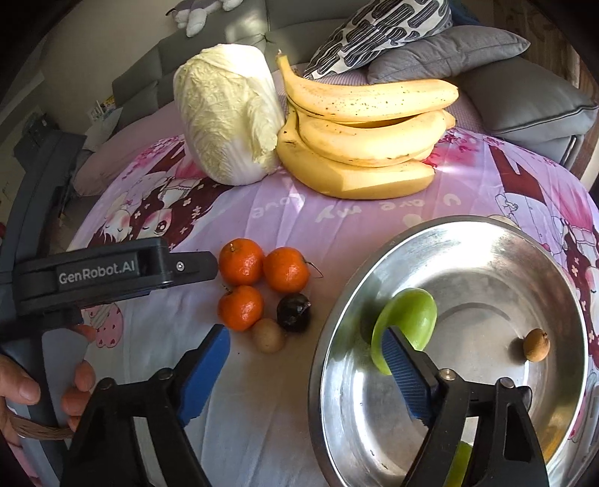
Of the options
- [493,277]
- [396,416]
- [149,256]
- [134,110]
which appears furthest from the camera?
[134,110]

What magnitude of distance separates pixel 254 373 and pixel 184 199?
25.2 cm

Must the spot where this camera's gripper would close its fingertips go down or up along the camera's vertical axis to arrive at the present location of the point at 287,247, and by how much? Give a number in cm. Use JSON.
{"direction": "up", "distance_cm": 4.9}

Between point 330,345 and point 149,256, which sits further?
point 330,345

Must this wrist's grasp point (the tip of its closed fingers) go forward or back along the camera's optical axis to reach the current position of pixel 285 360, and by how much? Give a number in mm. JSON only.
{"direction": "forward", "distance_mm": 27}

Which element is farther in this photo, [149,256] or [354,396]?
[354,396]

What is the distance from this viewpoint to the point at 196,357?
8.1 centimetres

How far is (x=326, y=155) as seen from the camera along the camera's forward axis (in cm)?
20.0

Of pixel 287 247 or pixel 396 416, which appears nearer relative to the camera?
pixel 396 416

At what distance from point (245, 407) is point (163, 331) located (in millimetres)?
111

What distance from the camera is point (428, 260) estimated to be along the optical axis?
15.6 cm

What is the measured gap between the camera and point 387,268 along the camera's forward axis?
5.83 inches

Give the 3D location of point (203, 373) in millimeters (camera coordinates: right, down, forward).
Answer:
(-40, 44, 79)

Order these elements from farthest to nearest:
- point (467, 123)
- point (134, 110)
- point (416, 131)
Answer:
point (134, 110)
point (467, 123)
point (416, 131)

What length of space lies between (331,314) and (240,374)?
8.6cm

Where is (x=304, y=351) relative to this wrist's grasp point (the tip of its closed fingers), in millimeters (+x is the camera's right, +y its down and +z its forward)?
(0, 26, 27)

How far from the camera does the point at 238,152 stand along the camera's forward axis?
20.0 centimetres

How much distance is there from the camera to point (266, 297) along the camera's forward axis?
0.599 feet

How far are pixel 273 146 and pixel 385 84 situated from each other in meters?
0.12

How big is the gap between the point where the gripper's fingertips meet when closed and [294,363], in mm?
43

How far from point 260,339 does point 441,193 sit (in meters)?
0.22

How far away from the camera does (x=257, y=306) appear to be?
0.532 ft

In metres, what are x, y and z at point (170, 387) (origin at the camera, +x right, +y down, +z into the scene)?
(-0.047, 0.043, 0.063)

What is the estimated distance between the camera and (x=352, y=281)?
14.2cm

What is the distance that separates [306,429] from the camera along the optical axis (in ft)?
0.41

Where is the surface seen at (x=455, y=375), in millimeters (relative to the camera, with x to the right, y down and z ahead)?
(57, 42, 65)

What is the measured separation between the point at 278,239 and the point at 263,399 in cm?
13.7
